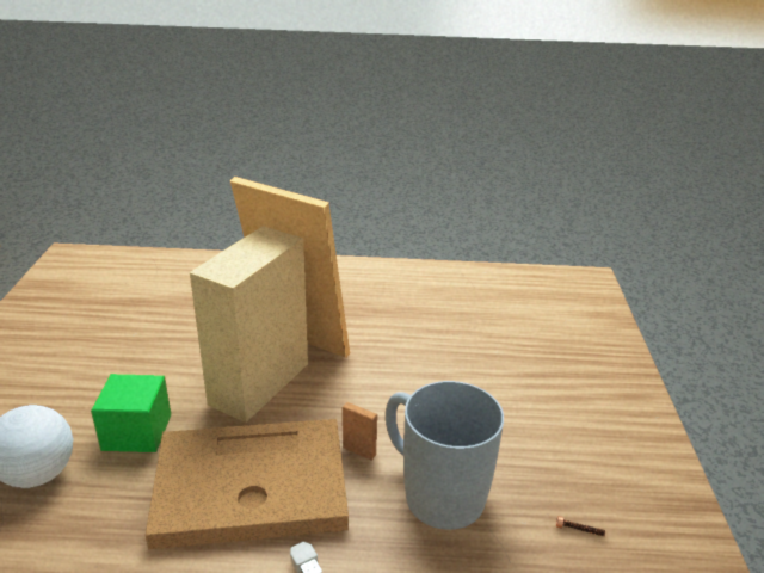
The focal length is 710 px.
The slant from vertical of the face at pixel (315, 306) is 11°.
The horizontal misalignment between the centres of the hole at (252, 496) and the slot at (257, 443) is 61 millimeters.
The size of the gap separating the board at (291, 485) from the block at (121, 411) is 5 millimeters.
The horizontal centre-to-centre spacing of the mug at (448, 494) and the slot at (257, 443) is 169 millimeters.
